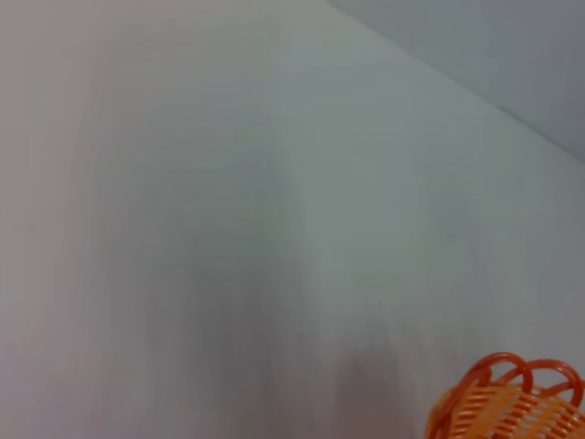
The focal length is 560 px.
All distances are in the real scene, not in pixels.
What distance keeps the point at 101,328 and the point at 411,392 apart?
6.53 inches

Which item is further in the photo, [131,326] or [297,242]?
[297,242]

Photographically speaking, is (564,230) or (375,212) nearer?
(375,212)

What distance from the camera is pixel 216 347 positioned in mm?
222

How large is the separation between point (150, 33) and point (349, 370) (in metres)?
0.188

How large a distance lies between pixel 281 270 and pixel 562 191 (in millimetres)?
414

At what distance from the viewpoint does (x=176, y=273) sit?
0.224 meters

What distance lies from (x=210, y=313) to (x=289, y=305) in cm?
4.4

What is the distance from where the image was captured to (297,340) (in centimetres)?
25.1

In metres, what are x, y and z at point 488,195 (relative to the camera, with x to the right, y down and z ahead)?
(0.161, -0.021, 0.445)

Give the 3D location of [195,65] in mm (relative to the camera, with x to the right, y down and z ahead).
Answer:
(-46, -79, 283)

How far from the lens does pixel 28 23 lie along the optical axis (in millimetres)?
228

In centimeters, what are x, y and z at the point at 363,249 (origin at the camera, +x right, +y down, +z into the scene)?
(4.3, 1.5, 31.1)

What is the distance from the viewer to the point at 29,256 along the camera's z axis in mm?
189

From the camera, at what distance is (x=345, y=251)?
30.0 centimetres

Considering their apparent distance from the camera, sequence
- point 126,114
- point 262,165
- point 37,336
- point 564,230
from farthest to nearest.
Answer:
1. point 564,230
2. point 262,165
3. point 126,114
4. point 37,336

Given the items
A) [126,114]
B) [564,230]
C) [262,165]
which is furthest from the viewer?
[564,230]

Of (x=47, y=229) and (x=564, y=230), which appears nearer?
(x=47, y=229)

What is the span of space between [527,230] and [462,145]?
93 mm

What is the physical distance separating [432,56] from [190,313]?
338 mm

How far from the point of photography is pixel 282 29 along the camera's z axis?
1.148 ft

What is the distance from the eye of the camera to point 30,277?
0.612 ft

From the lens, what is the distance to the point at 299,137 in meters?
0.315
